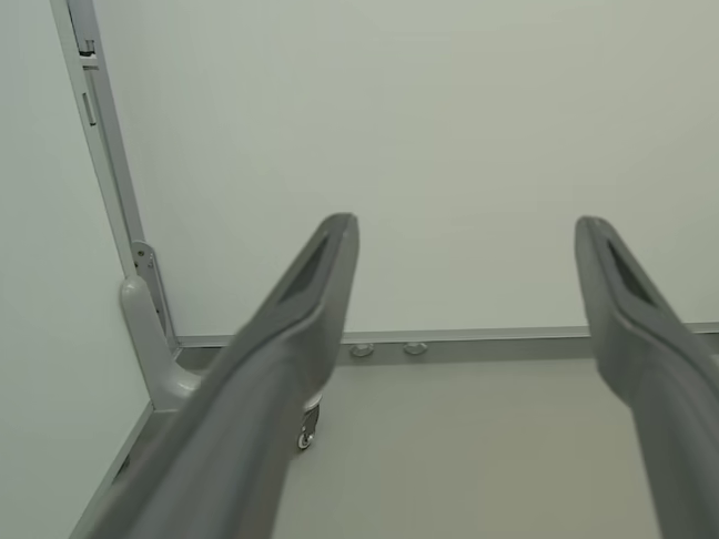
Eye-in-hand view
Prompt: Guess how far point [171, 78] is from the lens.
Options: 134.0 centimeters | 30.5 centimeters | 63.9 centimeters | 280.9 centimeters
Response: 63.9 centimeters

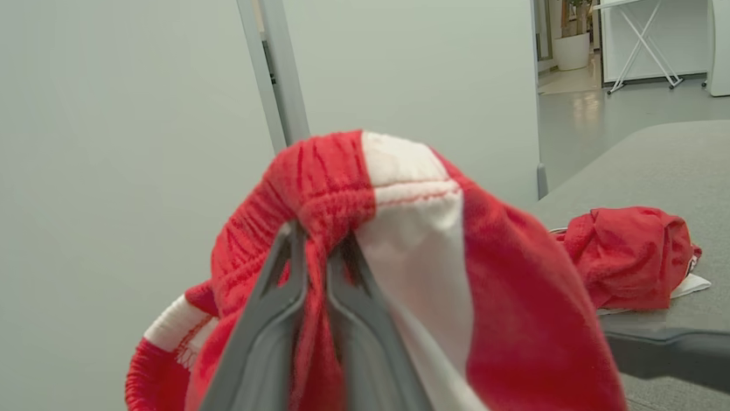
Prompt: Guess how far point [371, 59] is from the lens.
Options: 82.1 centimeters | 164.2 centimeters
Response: 82.1 centimeters

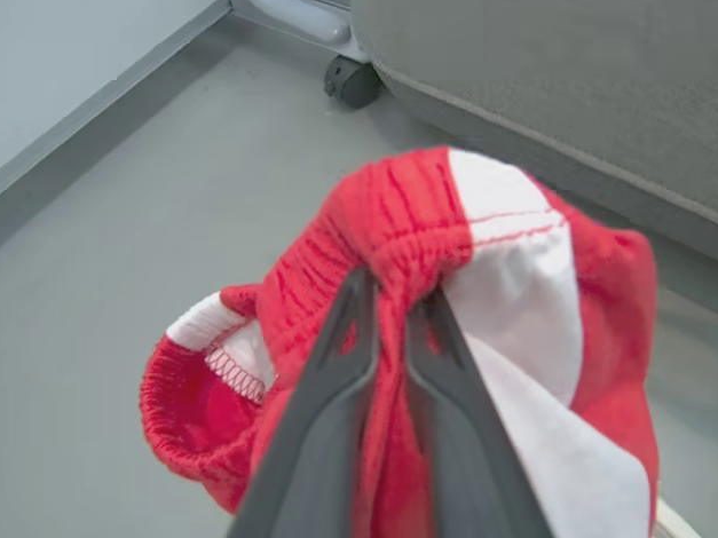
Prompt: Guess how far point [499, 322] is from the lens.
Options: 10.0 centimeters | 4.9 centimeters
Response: 10.0 centimeters

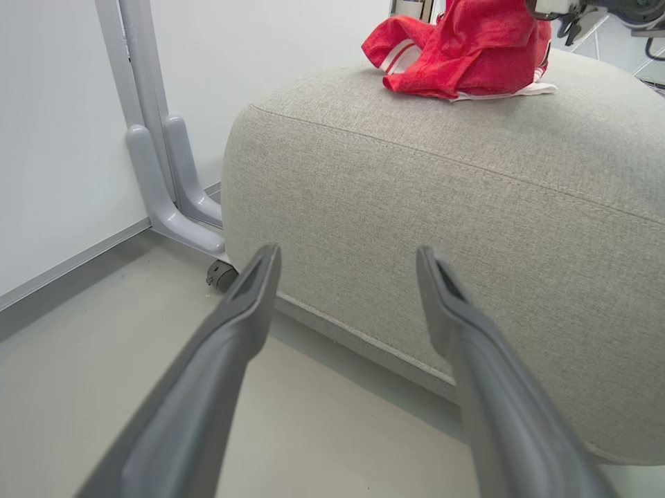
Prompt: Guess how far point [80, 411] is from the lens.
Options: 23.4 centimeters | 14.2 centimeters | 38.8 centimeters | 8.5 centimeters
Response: 38.8 centimeters

